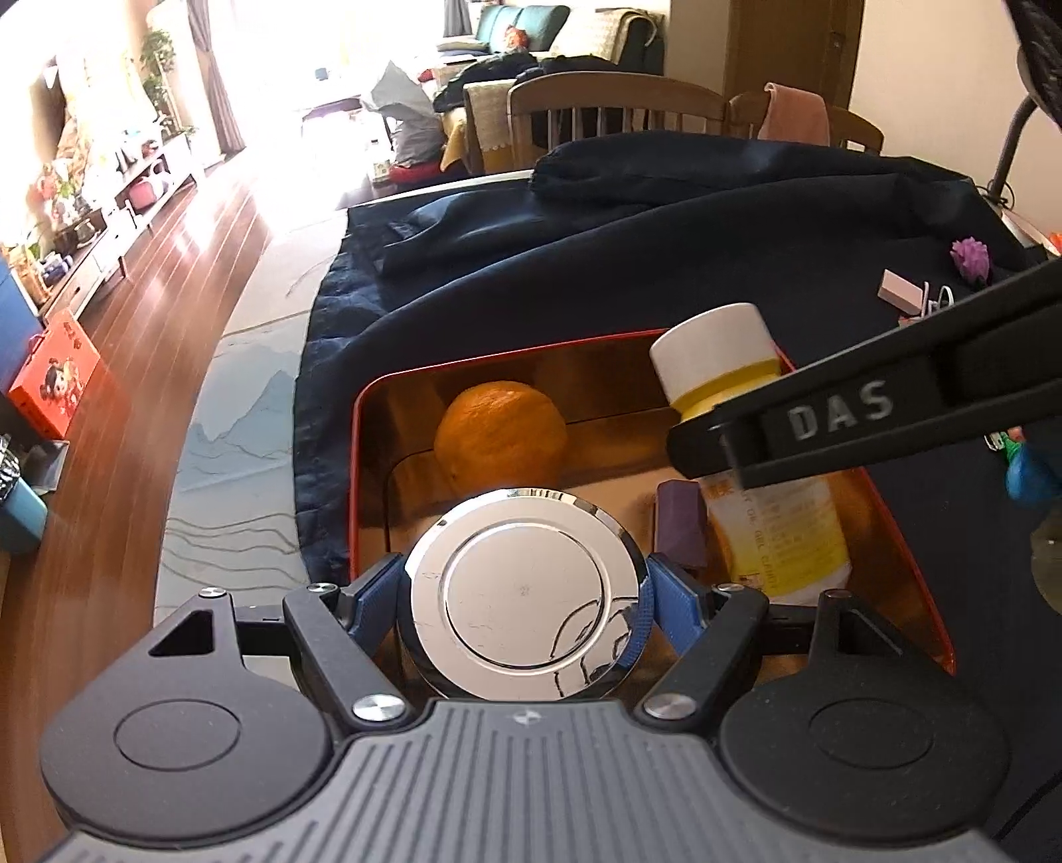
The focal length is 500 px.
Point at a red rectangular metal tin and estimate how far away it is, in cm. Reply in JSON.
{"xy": [356, 465], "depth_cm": 16.6}
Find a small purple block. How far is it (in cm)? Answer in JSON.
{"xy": [681, 525], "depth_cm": 18.1}
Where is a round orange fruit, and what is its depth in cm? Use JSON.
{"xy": [502, 435], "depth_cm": 18.2}
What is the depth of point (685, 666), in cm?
7.0
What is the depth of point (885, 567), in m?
0.142
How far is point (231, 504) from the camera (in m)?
0.232
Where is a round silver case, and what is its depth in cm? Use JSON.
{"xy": [525, 595], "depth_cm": 13.4}
